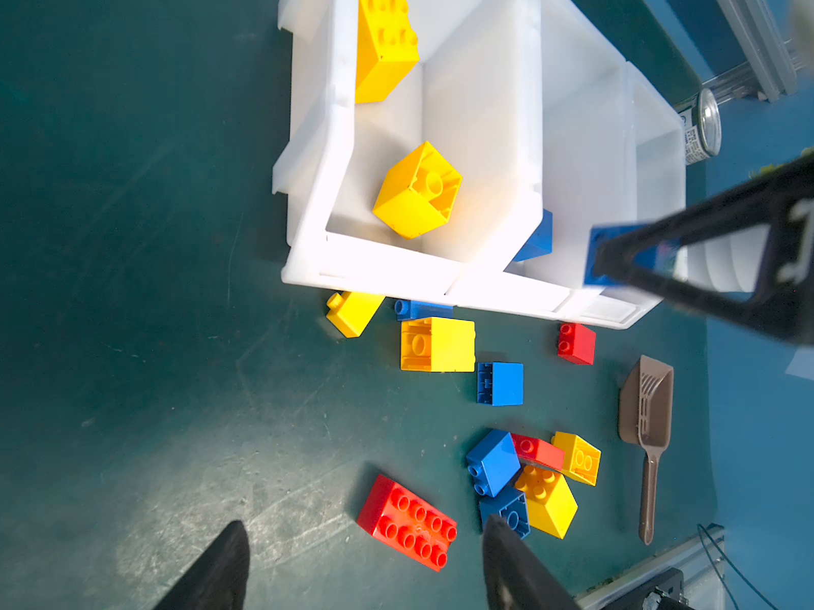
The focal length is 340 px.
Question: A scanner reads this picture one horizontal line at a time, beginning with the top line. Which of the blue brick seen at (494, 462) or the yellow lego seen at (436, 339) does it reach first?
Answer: the yellow lego

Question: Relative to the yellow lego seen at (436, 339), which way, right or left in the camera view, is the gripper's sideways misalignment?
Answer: left

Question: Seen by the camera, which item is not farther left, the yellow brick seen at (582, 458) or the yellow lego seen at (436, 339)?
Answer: the yellow brick

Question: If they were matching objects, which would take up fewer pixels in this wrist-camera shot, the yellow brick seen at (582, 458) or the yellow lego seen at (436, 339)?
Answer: the yellow brick

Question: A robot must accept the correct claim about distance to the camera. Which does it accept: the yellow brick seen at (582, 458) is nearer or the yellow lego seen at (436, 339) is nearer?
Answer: the yellow lego is nearer

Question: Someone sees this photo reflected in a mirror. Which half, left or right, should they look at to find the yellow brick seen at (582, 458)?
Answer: left

